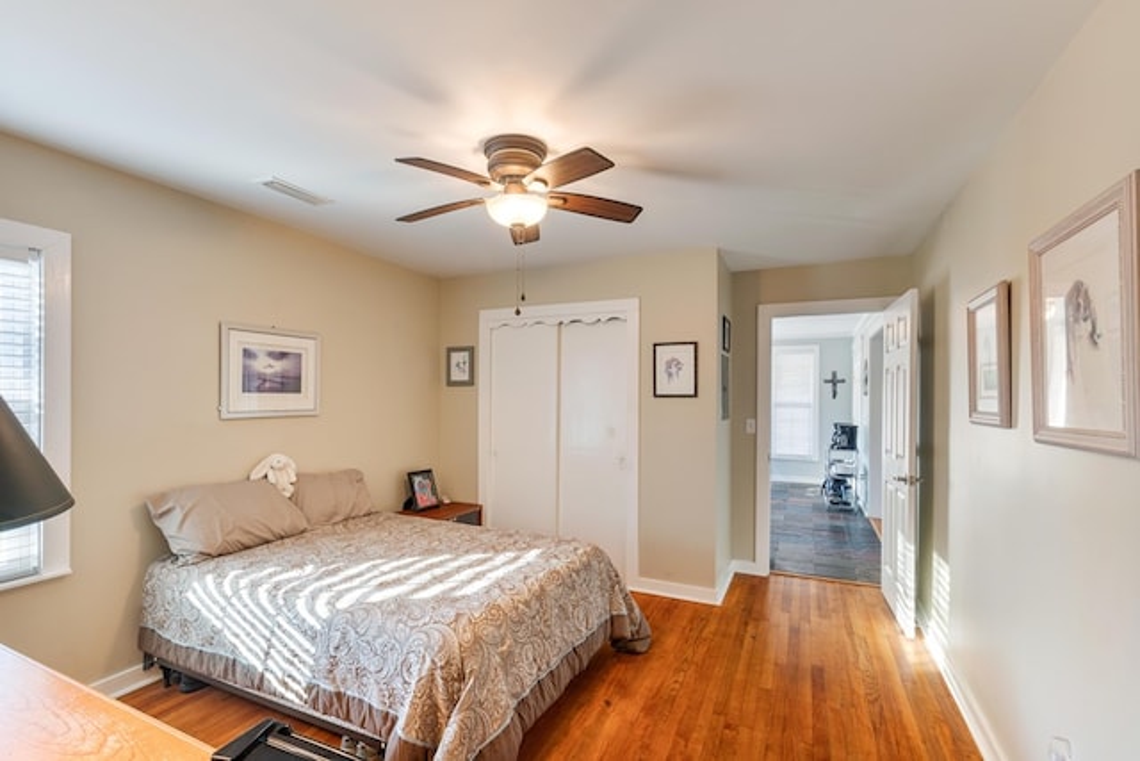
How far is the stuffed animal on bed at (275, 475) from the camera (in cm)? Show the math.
Opposite edges: (251, 470), (294, 491)
Real size ≈ 28.5 cm
Size in pixels = sqrt((294 - 251)^2 + (491 - 470)^2) = 48 px
Focal length ≈ 530 px
Distance from the camera = focal length * real size / size in pixels = 530 * 28.5 / 48 = 314.7 cm
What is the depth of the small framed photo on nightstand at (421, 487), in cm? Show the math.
Opposite edges: (418, 470), (427, 508)
Real size ≈ 31.3 cm
Size in pixels = sqrt((427 - 418)^2 + (508 - 470)^2) = 39 px
Distance from the camera = focal length * real size / size in pixels = 530 * 31.3 / 39 = 425.4 cm
